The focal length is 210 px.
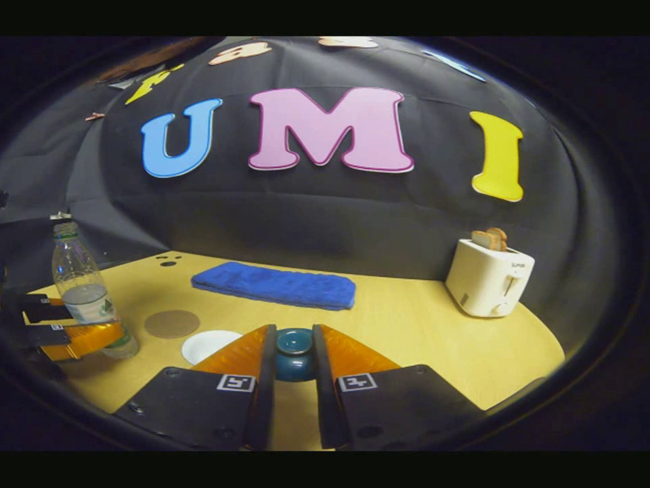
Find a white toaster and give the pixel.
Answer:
[489, 277]

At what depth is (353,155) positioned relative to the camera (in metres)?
0.412

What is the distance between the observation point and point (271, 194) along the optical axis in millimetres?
468

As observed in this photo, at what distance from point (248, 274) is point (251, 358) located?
384mm

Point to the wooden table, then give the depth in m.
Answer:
[399,325], 0.306 m

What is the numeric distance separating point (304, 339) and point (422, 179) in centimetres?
45.8

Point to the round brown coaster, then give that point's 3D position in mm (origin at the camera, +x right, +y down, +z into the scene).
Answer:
(170, 324), at (-234, 139, 224)

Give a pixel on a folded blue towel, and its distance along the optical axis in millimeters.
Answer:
[275, 285], 408 millimeters

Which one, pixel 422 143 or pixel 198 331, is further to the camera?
pixel 422 143

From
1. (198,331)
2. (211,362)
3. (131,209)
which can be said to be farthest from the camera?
(131,209)

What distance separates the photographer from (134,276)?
0.358 meters

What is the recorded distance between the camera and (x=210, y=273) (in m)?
0.407

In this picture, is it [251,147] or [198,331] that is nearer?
[198,331]

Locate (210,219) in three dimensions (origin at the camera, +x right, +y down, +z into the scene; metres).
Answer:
(-0.320, -0.084, 0.512)

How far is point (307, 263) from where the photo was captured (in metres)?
0.539

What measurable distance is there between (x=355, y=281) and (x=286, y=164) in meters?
0.354

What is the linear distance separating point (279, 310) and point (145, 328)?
241 millimetres

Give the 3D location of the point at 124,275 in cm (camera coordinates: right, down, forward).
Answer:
(-55.1, 8.5, 34.7)

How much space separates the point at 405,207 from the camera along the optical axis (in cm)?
44.9

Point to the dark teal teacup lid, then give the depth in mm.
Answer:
[294,362], 103 mm

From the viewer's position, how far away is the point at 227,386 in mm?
50

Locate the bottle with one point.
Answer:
[81,285]

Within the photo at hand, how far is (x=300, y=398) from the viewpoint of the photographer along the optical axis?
146 millimetres
